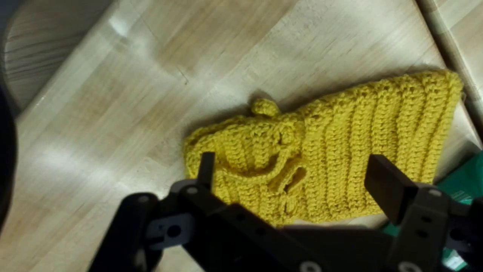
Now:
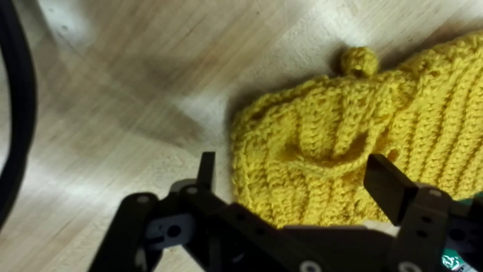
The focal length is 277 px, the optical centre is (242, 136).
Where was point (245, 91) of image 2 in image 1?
[186, 127]
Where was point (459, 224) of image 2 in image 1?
on the gripper
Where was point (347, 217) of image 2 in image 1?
[279, 215]
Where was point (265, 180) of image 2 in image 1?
hidden
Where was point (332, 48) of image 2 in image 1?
[244, 99]
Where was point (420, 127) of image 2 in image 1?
[328, 151]
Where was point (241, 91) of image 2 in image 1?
[183, 128]
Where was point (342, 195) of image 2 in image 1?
[269, 198]
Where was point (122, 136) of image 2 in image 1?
[110, 155]
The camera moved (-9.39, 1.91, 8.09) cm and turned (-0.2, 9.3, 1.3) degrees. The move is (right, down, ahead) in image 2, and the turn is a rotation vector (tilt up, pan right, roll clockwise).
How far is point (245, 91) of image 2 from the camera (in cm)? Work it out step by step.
Match in image 1: (186, 127)
Lens distortion: small
With the camera's turn undone = (186, 127) rotated by (0.2, -9.3, -1.3) degrees = (137, 127)
Disparity in x = 137 - 245 = -108 px
Pixels from centre = 137 - 242 = -105 px
Depth = (focal length * move right - pixels from centre * move ahead) / disparity = (277 * (-9.39) - (-105) * 8.09) / (-108) = (-2601.03 - (-849.45)) / (-108) = -1751.58 / (-108) = 16.2 cm
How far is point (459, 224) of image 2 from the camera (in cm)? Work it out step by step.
Match in image 1: it moves with the camera, so can't triangulate
Depth ≈ 11.1 cm
